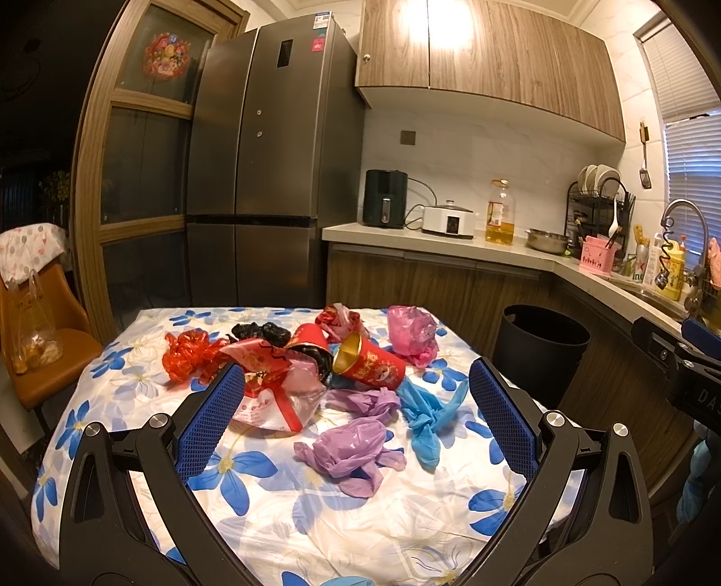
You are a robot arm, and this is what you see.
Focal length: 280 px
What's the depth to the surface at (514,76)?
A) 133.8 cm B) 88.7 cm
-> B)
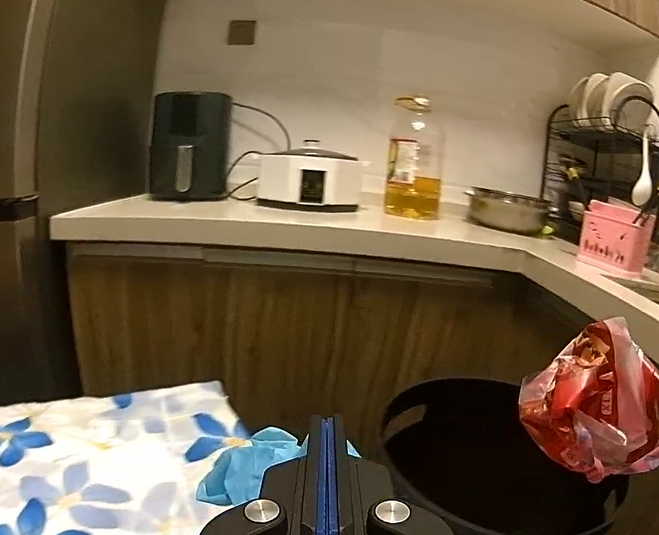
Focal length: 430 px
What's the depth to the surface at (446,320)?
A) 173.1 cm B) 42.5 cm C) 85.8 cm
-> C)
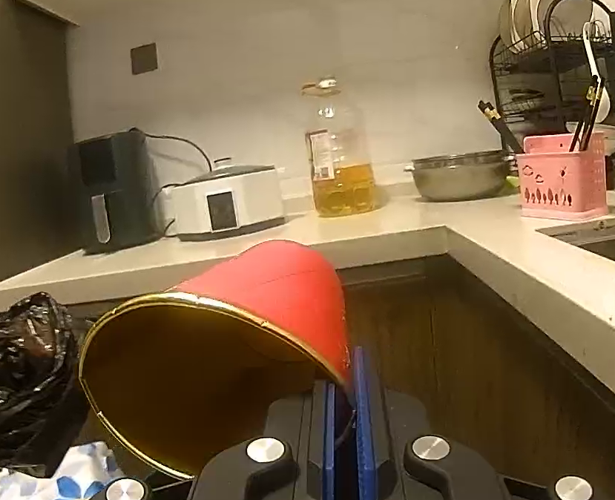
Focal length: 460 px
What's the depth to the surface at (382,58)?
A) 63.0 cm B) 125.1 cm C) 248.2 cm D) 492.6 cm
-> B)
